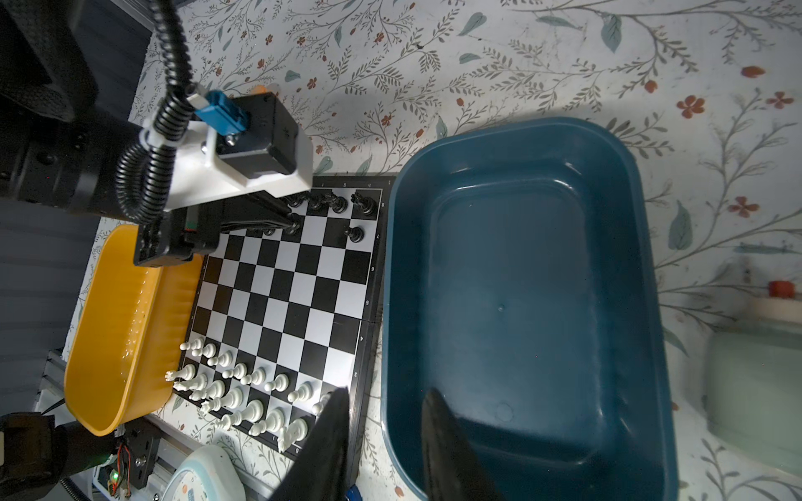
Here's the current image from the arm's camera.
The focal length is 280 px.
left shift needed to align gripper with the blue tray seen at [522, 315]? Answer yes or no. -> no
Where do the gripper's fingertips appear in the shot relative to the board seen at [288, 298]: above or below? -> The gripper's fingertips appear below the board seen at [288, 298] in the shot.
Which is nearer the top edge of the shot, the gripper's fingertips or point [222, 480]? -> The gripper's fingertips are nearer the top of the shot than point [222, 480].
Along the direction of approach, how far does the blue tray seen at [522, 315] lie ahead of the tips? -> Roughly 0.12 meters ahead of the tips.
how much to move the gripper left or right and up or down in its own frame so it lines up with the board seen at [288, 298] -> The sideways and vertical offset from the gripper's axis to the board seen at [288, 298] is 0.11 meters left and 0.11 meters down.
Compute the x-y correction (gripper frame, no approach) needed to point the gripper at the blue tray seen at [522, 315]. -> Move the gripper 0.12 meters right and 0.07 meters down.
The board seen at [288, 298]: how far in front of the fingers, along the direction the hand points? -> Approx. 0.20 meters.
